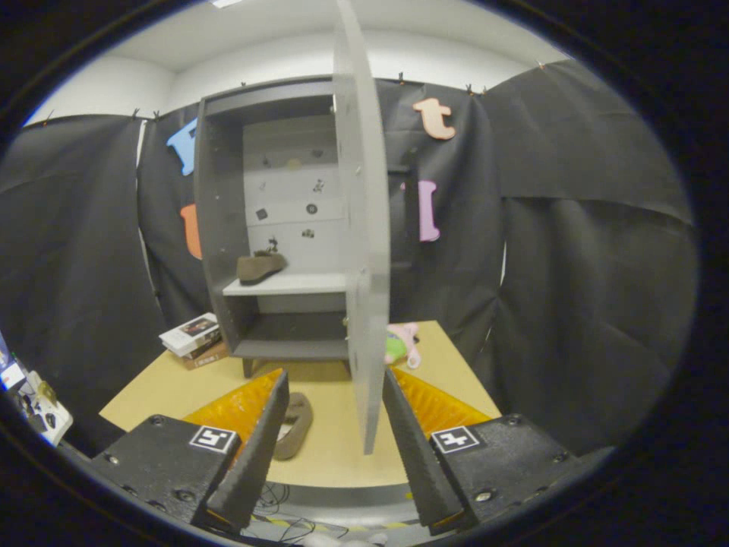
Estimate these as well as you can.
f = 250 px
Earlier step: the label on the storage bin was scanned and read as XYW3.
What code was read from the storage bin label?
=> The code was XYW3.
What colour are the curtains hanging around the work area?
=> The curtains are black.
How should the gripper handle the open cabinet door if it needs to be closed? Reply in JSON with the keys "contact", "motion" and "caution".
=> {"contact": "the free edge or outer face of the door, away from the hinge", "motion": "push gently along the arc of the hinge until the door shuts", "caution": "keep the fingers clear of the closing gap and check that nothing blocks the door"}
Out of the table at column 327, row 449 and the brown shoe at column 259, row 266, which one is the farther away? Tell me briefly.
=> I think the brown shoe.
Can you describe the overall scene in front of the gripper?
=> A cabinet with its door open stands on a light wooden table, with dark curtains and large colourful letters behind it. Some boxes are stacked to the left of the cabinet, and a few colourful items lie to its right. The two gripper fingers reach in from the bottom of the view.
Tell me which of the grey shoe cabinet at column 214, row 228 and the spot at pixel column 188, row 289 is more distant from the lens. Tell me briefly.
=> The spot at pixel column 188, row 289, by depth.
